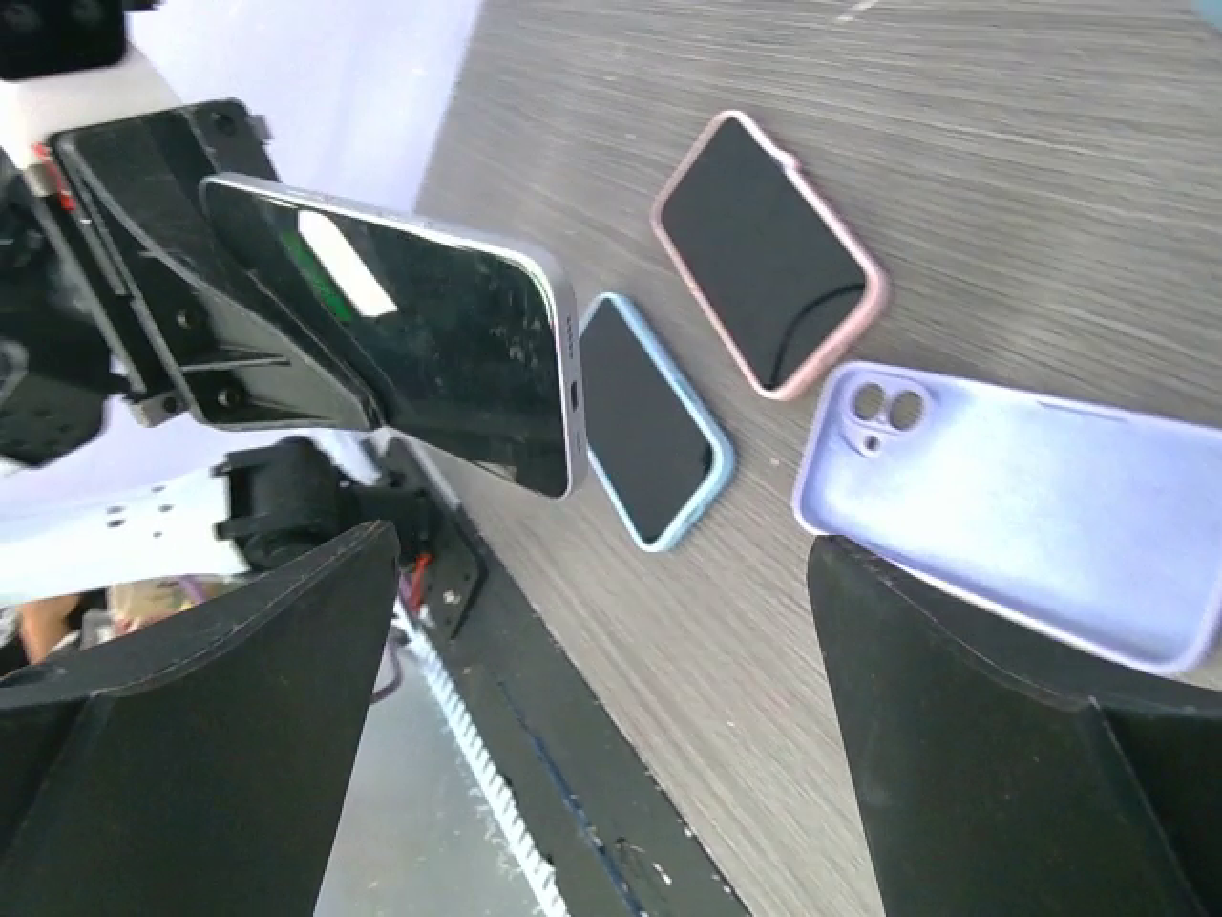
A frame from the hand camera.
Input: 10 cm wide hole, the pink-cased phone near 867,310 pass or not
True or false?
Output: True.
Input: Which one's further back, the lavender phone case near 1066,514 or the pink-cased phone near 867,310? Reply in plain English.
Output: The pink-cased phone is further away.
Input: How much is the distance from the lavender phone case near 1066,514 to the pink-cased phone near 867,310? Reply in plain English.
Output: Roughly 11.0 cm.
